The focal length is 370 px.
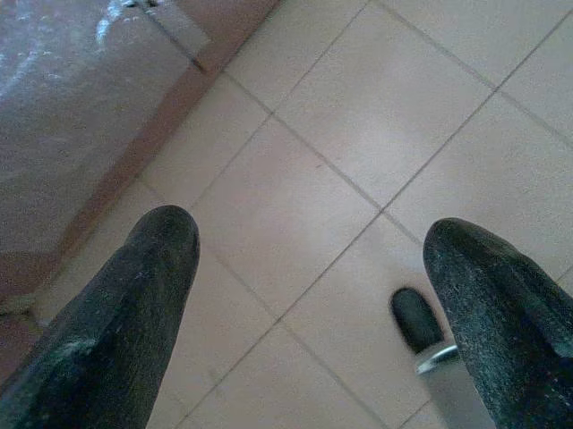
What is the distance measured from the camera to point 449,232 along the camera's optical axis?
0.09m

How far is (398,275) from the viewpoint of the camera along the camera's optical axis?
2.180 ft

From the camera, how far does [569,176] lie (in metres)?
0.60

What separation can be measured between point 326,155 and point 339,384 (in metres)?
0.44

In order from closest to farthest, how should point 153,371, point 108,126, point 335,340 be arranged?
point 153,371 < point 108,126 < point 335,340

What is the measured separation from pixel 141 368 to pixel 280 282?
2.172 feet

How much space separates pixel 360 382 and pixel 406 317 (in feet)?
0.51

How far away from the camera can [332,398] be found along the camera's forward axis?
27.05 inches

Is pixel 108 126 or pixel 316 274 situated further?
pixel 316 274

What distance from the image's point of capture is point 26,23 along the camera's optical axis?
0.40 meters

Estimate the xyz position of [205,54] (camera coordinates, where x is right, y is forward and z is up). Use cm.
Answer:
(-15.2, 67.4, 30.3)

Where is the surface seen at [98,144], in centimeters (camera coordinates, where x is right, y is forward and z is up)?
(-32.3, 61.8, 12.3)

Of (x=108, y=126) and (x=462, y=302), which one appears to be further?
(x=108, y=126)

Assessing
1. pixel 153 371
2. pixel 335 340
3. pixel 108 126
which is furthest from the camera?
pixel 335 340

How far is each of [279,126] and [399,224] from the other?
0.30 metres

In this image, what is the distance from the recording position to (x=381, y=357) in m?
0.67

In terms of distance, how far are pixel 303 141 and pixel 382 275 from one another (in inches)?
11.77

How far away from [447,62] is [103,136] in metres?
0.62

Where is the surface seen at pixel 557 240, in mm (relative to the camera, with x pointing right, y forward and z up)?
(456, 604, -42)

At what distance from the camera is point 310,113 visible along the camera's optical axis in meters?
0.71

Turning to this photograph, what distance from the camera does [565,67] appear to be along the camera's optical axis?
0.60 meters

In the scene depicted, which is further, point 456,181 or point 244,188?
point 244,188

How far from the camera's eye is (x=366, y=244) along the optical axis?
679mm
